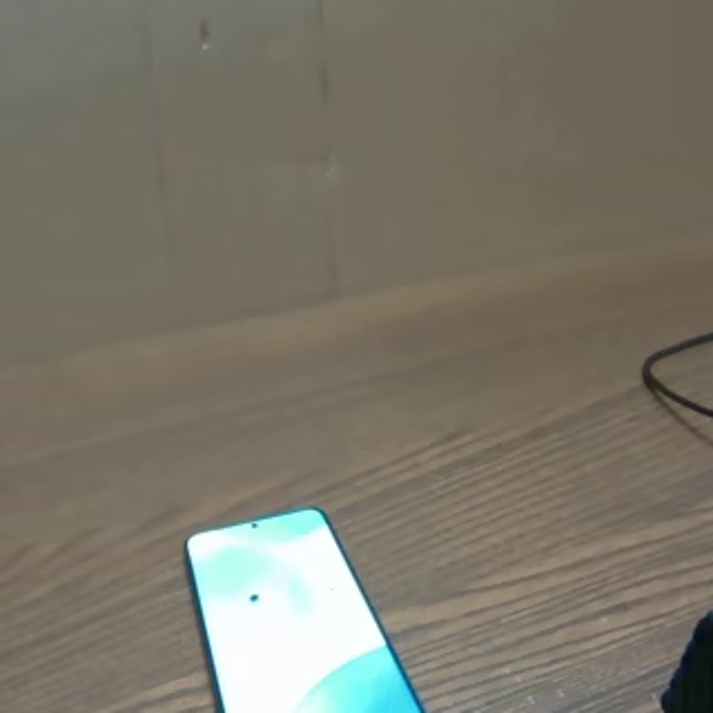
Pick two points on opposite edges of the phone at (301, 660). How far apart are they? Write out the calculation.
Physical size ≈ 7.4 cm
Endpoints: (214, 680), (388, 642)
Apparent size = √((388 - 214)² + (680 - 642)²) = 178 px
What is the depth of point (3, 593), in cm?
35.8
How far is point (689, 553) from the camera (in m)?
0.351
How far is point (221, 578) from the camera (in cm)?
34.5
